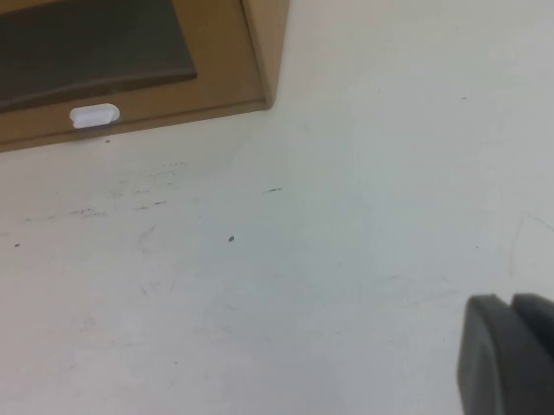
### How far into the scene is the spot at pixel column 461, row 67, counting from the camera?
around 17.0 inches

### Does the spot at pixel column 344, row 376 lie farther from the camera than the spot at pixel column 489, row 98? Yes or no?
no

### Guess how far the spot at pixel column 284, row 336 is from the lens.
around 11.4 inches

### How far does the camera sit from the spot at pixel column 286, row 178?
around 15.1 inches

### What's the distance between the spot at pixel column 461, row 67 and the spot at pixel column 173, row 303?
around 10.4 inches

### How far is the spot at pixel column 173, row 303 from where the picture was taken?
around 12.8 inches

